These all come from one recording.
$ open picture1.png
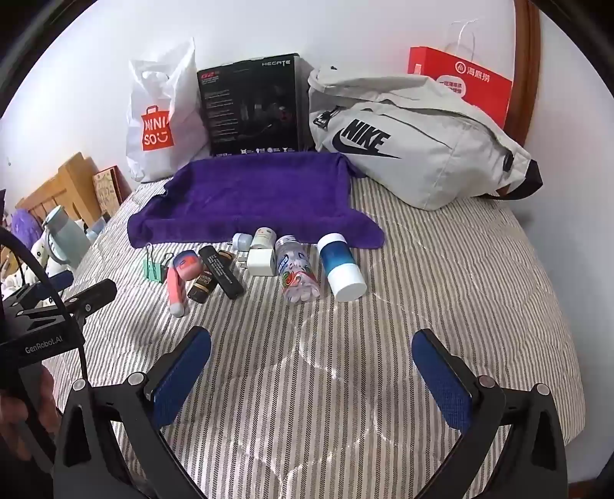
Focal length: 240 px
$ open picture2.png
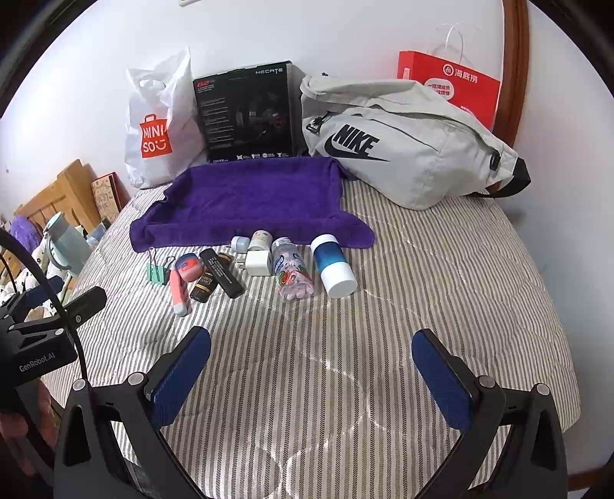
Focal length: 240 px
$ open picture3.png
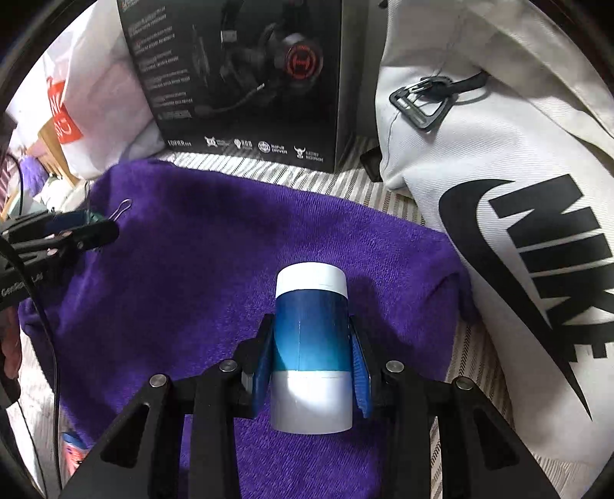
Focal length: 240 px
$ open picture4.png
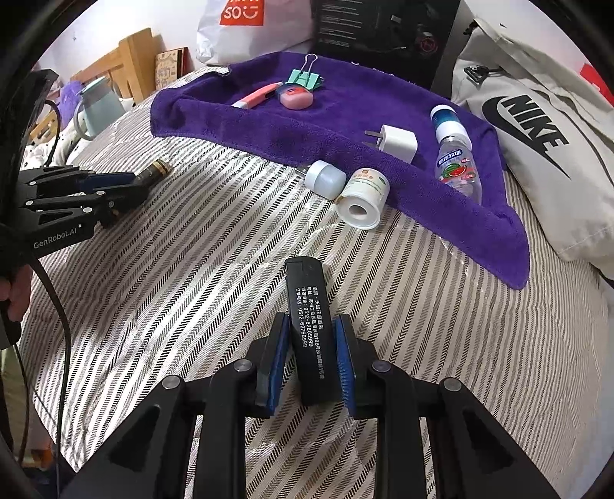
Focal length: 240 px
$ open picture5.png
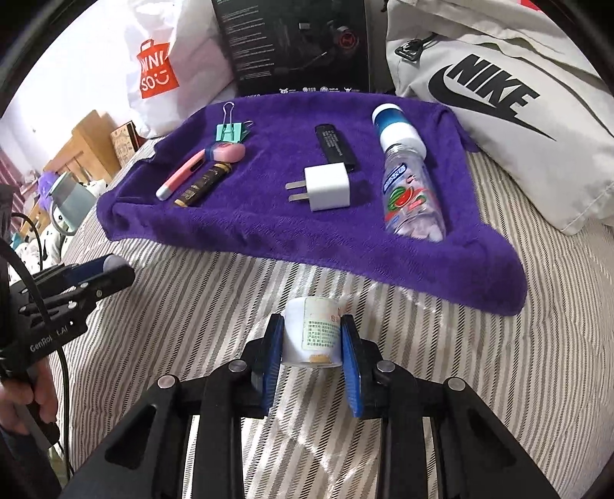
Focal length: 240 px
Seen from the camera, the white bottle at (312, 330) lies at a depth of 3.9 inches.
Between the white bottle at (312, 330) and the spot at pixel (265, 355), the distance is 1.0 inches.
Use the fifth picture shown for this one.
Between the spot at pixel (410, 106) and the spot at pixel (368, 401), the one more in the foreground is the spot at pixel (368, 401).
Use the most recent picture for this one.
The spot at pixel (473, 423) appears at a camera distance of 1.8 inches.
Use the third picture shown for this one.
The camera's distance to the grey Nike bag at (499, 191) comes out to 2.9 inches.
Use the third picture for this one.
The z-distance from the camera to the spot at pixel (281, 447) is 3.8 inches.
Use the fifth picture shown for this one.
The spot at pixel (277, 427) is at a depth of 4.1 inches.
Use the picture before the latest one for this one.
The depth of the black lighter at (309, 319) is 4.4 inches.
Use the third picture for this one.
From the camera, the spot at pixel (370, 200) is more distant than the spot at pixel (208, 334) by 2.1 inches.
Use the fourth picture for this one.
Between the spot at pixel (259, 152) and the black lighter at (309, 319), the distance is 5.5 inches.
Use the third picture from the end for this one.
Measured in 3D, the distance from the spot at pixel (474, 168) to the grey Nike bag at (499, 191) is 0.7 inches.
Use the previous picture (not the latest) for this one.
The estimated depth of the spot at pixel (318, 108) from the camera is 8.6 inches.
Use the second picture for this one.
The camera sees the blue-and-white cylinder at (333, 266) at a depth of 10.3 inches.
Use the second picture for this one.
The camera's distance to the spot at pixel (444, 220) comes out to 14.3 inches.
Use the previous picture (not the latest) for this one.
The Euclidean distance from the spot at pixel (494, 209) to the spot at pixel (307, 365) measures 6.5 inches.
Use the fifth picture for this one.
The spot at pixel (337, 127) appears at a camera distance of 9.1 inches.
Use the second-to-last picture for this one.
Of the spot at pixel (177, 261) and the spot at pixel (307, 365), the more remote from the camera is the spot at pixel (177, 261).
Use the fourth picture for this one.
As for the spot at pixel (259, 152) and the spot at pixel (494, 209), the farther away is the spot at pixel (259, 152).
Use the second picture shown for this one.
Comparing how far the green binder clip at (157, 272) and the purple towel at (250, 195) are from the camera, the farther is the purple towel.
